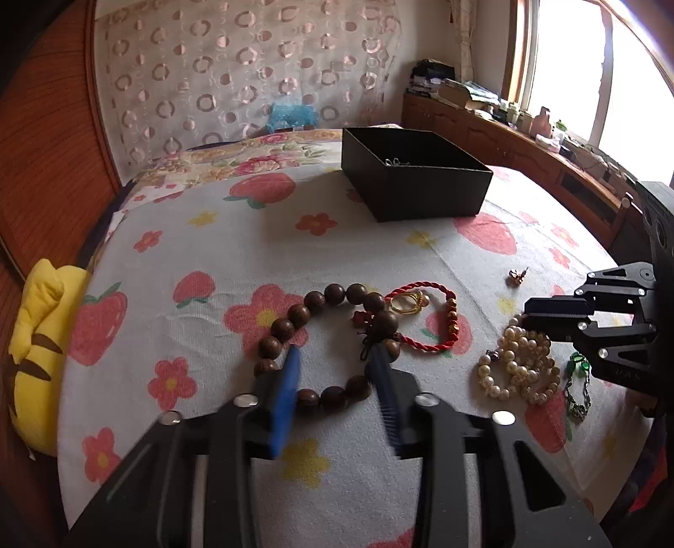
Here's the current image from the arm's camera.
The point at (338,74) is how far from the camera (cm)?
Around 150.0 centimetres.
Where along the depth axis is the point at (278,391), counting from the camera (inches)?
Around 3.1 inches.
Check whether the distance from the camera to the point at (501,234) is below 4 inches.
No.
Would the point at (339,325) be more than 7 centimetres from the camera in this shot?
Yes.
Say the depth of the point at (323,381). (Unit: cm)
Around 13.4 centimetres.
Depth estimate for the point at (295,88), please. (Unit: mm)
Around 1534 millimetres.
